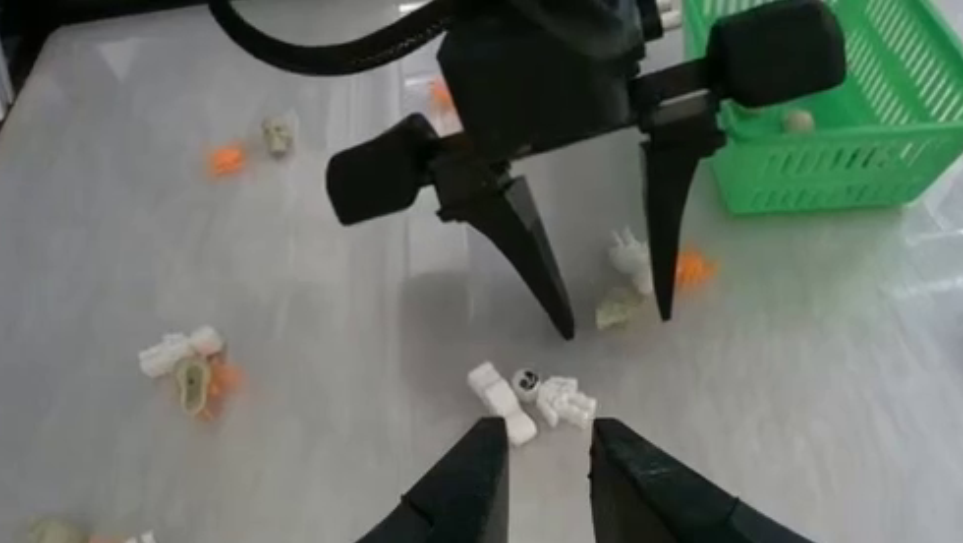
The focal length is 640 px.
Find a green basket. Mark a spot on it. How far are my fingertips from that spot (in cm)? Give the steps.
Where the fingertips would meet: pixel (563, 456), depth: about 10.9 cm
Green basket: pixel (918, 103), depth: about 30.0 cm
Forward = object depth - fingertip depth = 30.0 - 10.9 = 19.1 cm
Right of the fingertips: about 18.7 cm
Down from the fingertips: about -13.4 cm
Distance = sqrt(forward^2 + right^2 + down^2) = sqrt(19.1^2 + 18.7^2 + (-13.4)^2) = 29.9 cm
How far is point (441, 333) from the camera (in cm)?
28.6
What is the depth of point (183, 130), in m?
0.393
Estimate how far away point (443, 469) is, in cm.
8.5
